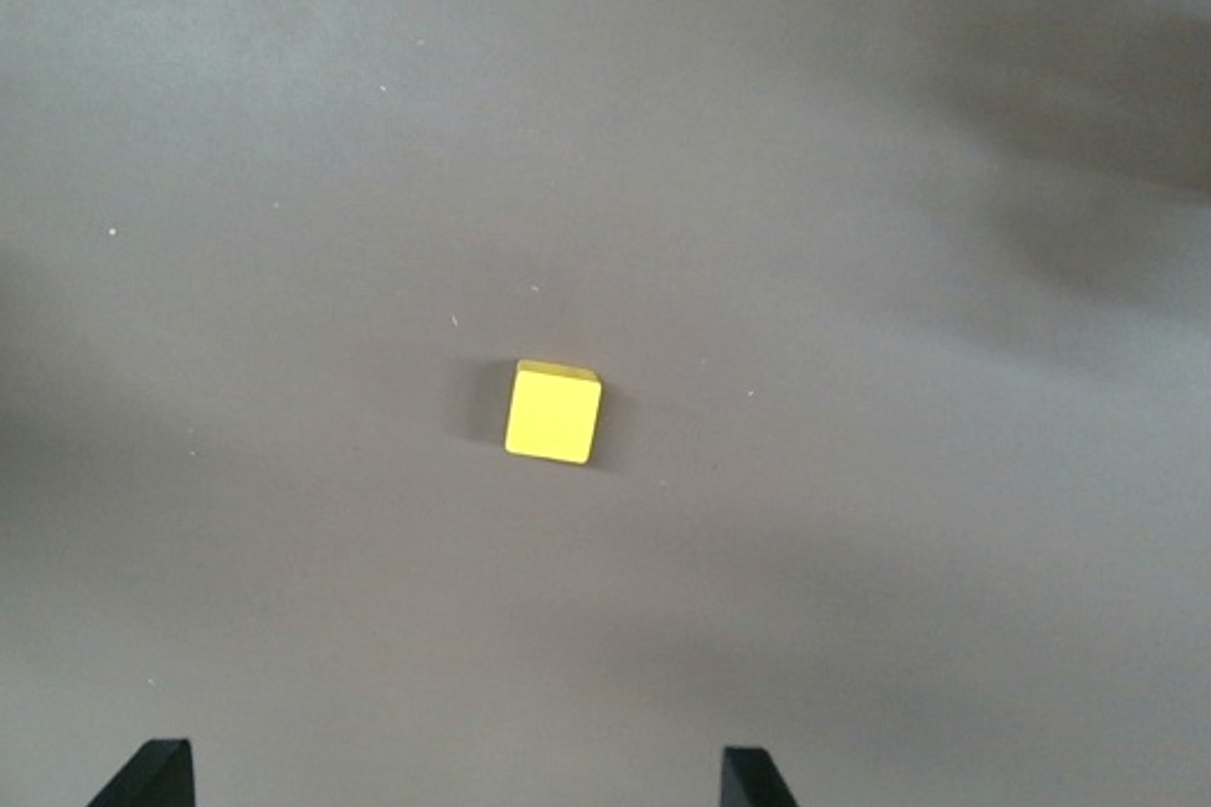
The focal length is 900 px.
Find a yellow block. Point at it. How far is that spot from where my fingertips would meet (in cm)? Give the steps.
Where the fingertips would meet: pixel (466, 768), depth ~ 16.4 cm
Yellow block: pixel (557, 397), depth ~ 52.8 cm
Forward = object depth - fingertip depth = 52.8 - 16.4 = 36.4 cm
Right of the fingertips ~ 3.0 cm
Down from the fingertips ~ -8.6 cm
Distance = sqrt(forward**2 + right**2 + down**2) = sqrt(36.4**2 + 3.0**2 + (-8.6)**2) = 37.5 cm
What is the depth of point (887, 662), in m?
0.611
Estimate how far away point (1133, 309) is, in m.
0.551
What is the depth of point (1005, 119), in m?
0.528
